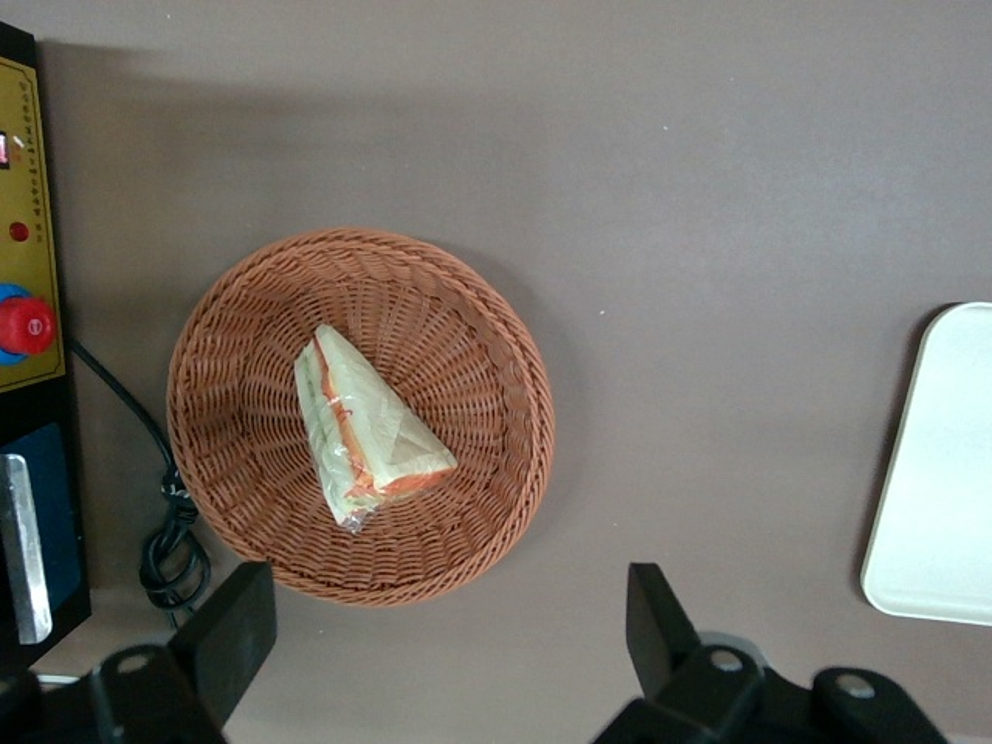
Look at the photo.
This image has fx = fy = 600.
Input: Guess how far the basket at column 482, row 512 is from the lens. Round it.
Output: 19 inches
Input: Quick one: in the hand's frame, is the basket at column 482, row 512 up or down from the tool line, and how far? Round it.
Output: 4 inches down
